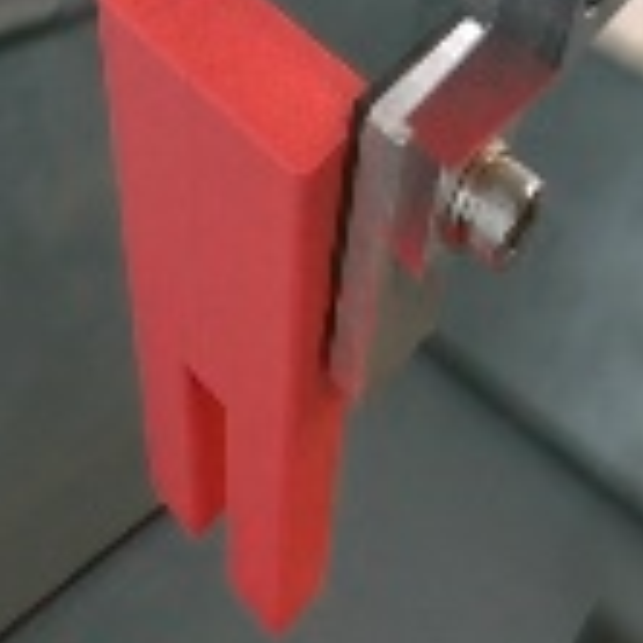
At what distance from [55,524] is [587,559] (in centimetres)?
32.5

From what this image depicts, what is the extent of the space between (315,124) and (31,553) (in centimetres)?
38.3

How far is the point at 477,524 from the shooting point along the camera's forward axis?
0.573m

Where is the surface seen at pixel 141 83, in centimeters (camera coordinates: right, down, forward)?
(-2.5, -2.4, 12.4)

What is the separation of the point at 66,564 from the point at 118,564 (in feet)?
0.106

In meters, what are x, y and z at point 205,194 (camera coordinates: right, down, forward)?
(-0.016, -0.013, 0.124)

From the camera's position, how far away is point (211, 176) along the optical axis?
121 millimetres

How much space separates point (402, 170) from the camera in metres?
0.108

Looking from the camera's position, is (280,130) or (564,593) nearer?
(280,130)

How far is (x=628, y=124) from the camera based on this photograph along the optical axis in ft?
2.204

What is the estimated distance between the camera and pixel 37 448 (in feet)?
1.505

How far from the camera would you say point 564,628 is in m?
0.533

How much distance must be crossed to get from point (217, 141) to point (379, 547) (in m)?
0.442

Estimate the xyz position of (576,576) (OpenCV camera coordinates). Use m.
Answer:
(0.153, 0.117, 0.564)

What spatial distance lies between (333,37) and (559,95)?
0.167 m

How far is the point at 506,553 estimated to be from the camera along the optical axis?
56.2 centimetres

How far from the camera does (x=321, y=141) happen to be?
0.367ft

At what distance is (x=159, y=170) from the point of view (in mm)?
130

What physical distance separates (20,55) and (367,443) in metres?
0.281
